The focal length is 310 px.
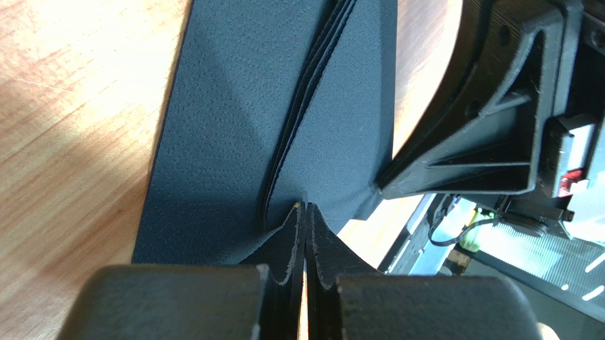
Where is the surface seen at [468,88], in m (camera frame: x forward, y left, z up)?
(0.142, -0.075, 0.040)

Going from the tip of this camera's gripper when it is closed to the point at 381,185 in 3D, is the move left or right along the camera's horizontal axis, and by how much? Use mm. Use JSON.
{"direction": "right", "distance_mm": 48}

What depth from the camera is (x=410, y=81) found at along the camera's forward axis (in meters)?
0.199

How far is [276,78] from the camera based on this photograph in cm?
10.6

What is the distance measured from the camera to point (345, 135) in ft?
0.502

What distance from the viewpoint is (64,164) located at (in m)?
0.068

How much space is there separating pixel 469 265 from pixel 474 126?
4417 millimetres

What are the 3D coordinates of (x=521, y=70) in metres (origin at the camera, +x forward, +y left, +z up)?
(0.127, -0.090, 0.043)

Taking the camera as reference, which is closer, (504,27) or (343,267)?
(343,267)

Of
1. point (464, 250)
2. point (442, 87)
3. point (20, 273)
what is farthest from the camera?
point (464, 250)

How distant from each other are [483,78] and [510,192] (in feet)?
0.238

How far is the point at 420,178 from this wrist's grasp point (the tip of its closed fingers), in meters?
0.077

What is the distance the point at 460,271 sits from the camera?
3.952 meters

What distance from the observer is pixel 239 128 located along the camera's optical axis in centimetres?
10.3

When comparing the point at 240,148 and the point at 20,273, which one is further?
the point at 240,148

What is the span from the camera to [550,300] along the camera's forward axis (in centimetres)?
359.8

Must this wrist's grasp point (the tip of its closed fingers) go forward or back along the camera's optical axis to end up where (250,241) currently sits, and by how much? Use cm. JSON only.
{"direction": "back", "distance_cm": 1.8}

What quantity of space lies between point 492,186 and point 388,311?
17.3 cm

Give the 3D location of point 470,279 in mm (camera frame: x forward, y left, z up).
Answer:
(32, -17, -11)

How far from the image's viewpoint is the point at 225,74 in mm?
90

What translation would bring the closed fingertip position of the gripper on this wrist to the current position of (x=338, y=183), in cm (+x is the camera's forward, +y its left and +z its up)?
(1.8, -1.8, 1.3)

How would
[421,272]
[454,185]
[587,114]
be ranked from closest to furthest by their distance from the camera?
[587,114]
[454,185]
[421,272]

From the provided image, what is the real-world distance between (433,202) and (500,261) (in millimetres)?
4285

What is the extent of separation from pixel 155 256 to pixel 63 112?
5.1 cm

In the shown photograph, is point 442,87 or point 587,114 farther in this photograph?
point 442,87

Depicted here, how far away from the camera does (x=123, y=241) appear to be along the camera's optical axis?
0.284 feet

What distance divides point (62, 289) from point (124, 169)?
3.5 centimetres
